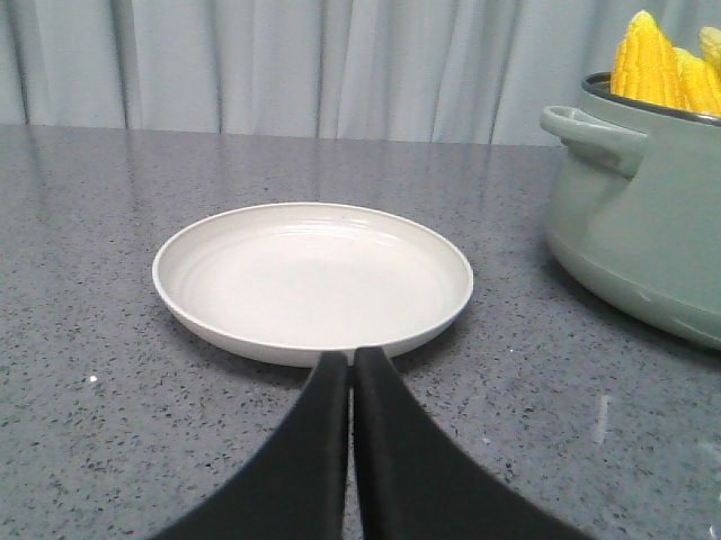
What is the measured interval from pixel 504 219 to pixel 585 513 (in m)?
0.320

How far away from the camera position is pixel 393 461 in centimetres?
7.5

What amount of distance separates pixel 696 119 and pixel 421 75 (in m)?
0.491

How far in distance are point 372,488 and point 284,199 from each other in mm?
464

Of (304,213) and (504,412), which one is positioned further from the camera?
(304,213)

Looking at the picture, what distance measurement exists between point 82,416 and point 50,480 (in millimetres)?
36

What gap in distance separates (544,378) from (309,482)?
25.9 centimetres

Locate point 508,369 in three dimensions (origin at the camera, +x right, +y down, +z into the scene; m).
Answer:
(0.088, 0.067, 0.306)

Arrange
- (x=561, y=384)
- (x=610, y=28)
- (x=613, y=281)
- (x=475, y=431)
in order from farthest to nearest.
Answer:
(x=610, y=28) > (x=613, y=281) > (x=561, y=384) > (x=475, y=431)

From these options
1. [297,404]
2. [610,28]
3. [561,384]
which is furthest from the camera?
[610,28]

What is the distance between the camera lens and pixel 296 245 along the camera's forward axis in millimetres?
411

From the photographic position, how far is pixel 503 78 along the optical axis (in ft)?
2.463

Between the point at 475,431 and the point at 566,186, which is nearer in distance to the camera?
the point at 475,431

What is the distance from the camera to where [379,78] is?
2.396 feet

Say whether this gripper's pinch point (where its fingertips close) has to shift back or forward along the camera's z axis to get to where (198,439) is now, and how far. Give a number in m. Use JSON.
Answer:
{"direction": "forward", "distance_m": 0.128}

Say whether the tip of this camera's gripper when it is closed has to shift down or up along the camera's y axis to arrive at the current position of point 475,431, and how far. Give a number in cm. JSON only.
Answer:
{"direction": "down", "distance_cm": 5.6}

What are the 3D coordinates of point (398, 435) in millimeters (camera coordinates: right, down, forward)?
(7, 28, 82)

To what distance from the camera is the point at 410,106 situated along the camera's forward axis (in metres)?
0.760

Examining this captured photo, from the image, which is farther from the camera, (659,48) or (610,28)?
(610,28)

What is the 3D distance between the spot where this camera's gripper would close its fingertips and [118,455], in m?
0.163

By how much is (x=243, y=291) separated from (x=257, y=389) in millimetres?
88

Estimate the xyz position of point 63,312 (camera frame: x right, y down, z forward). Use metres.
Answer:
(-0.169, 0.039, 0.334)

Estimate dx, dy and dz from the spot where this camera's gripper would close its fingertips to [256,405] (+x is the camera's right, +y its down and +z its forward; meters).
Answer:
(-0.044, 0.046, 0.148)

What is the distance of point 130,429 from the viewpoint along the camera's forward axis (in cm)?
25.2

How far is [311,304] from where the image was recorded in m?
0.345

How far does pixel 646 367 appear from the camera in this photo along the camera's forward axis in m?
0.315

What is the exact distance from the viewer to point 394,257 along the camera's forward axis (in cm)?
40.1
